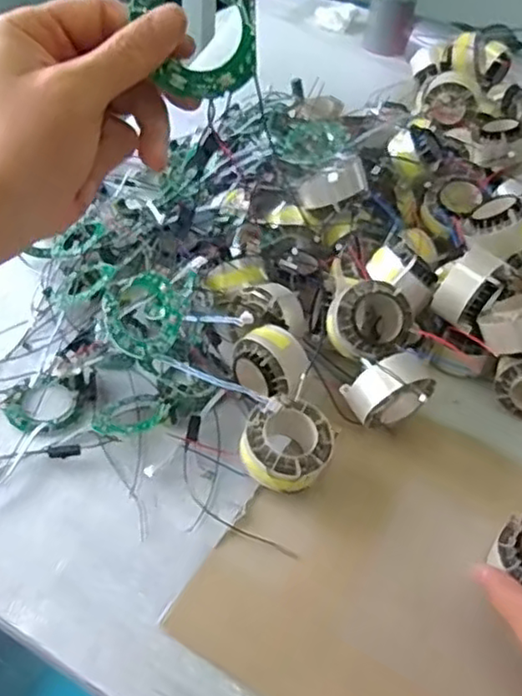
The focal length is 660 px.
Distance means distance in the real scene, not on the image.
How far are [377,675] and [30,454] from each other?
294 millimetres

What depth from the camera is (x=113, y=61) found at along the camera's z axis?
294 millimetres

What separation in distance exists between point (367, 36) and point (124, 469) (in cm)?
97.8

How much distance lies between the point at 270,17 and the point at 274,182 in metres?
0.69

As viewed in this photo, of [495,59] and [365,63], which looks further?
[365,63]

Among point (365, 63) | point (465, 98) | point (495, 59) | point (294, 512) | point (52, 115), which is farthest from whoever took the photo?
point (365, 63)

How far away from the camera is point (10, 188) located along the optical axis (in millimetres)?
300

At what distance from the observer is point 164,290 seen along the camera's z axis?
1.578 feet

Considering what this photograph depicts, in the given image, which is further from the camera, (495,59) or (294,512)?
(495,59)

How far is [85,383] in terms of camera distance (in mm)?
553

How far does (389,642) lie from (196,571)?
13.6cm

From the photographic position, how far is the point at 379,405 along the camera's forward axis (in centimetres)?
50.8

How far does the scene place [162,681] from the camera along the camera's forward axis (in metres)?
0.40

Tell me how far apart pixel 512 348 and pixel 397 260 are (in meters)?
0.12

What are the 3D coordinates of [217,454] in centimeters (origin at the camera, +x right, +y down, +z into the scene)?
(-3.5, 8.5, 51.8)

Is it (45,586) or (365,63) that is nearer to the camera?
(45,586)

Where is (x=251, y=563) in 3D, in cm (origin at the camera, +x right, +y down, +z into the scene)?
(-0.7, 15.2, 46.0)

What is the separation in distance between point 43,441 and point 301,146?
38.8 centimetres

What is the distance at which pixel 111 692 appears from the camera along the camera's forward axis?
0.40 meters

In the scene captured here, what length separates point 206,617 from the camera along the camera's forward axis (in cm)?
43.3

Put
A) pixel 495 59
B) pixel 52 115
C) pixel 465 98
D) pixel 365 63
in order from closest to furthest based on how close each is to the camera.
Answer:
1. pixel 52 115
2. pixel 465 98
3. pixel 495 59
4. pixel 365 63

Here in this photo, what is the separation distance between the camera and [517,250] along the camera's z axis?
59.1cm

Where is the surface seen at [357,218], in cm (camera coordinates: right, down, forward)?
(9.5, -12.8, 65.5)
